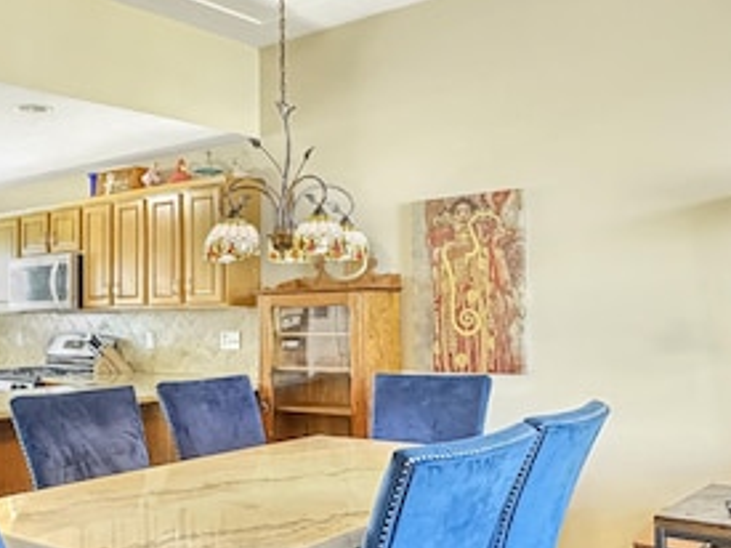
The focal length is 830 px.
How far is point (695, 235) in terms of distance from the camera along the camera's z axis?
3.45 m

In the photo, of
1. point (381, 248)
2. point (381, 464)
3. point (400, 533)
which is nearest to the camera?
point (400, 533)

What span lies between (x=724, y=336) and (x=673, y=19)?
4.27ft

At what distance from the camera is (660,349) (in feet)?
11.5

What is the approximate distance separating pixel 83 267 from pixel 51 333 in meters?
1.21

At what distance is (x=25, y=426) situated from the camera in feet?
8.98

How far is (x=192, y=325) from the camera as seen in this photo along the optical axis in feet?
17.8

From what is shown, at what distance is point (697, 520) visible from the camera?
2.63m

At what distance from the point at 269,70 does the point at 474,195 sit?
1.59 m

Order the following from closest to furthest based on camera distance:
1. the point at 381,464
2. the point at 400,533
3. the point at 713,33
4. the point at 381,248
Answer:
the point at 400,533
the point at 381,464
the point at 713,33
the point at 381,248

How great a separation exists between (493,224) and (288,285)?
1136 mm

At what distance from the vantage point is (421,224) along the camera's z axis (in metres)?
4.21

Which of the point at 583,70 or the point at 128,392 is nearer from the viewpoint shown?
the point at 128,392

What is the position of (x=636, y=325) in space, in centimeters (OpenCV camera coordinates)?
(114, 24, 357)

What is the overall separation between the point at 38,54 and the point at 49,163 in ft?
6.51

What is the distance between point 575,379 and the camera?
3.71 meters

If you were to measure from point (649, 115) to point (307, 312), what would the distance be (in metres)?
1.89

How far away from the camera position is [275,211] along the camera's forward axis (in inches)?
190

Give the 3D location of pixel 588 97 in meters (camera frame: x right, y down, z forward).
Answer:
(0.96, -0.74, 3.78)

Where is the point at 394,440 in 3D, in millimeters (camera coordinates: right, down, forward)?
(120, 708, 3430)

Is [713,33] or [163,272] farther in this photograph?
[163,272]

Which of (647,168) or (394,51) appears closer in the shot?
(647,168)

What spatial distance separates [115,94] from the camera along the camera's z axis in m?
4.10
